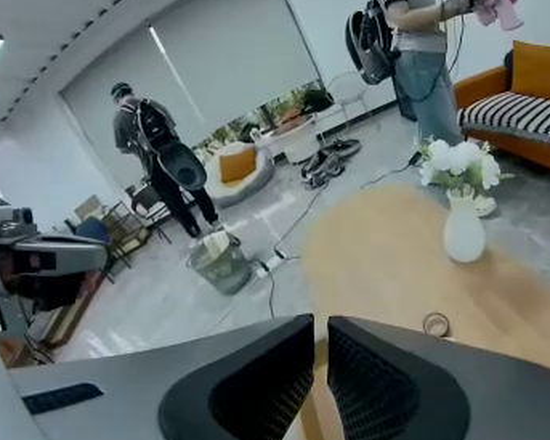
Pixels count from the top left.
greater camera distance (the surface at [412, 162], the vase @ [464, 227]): the surface at [412, 162]
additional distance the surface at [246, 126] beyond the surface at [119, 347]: 1.5 meters
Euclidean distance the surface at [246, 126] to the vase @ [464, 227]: 3.3 meters
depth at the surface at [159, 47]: 2.7 meters
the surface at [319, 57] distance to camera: 2.7 meters
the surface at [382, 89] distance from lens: 2.8 meters
